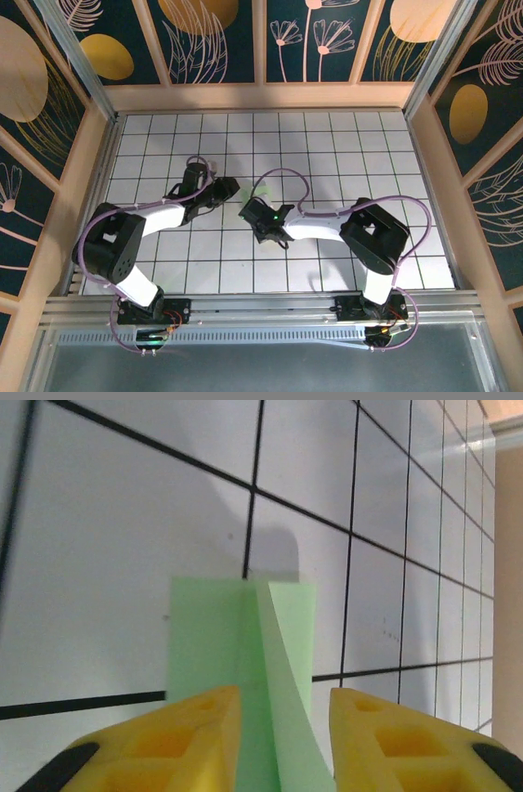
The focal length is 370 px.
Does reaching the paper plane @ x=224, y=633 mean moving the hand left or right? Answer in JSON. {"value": "left"}
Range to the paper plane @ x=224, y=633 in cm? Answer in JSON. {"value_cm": 17.3}
